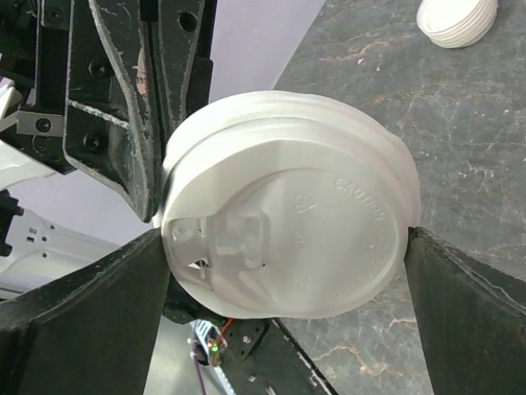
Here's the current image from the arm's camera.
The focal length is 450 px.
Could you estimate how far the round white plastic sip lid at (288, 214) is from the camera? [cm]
13

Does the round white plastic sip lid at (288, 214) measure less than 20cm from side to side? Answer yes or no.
yes

